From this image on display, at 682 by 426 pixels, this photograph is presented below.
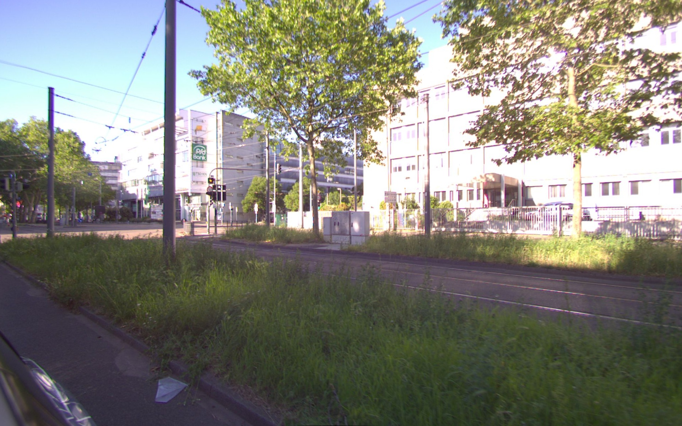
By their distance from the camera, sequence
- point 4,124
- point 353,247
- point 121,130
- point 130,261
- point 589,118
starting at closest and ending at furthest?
point 130,261, point 589,118, point 353,247, point 121,130, point 4,124

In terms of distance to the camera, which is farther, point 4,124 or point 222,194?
point 4,124

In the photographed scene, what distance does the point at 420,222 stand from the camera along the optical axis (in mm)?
31944

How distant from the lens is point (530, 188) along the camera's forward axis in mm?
41937

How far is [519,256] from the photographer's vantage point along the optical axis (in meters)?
10.1

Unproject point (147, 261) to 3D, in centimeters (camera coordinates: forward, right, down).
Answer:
(659, -349, 91)

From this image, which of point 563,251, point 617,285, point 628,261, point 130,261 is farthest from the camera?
point 563,251

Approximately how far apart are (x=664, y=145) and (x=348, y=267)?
39.6m

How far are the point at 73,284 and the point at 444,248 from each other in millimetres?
9541

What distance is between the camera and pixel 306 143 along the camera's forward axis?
23602mm

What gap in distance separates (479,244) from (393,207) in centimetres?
2854

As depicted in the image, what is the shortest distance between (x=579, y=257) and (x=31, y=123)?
104 m

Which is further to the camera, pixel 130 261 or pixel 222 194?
pixel 222 194

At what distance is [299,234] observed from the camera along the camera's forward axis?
20204mm

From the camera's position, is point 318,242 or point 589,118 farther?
point 318,242

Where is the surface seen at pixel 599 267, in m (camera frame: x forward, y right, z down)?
(8.53, 6.34, 1.30)

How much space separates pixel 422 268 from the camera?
10093mm

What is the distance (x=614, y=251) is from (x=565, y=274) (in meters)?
1.48

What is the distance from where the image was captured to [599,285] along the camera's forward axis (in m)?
7.42

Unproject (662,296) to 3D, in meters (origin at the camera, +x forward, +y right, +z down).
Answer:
(6.54, 6.04, 1.51)

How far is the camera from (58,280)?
6.90 m

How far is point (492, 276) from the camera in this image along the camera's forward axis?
339 inches

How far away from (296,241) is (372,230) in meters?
4.20
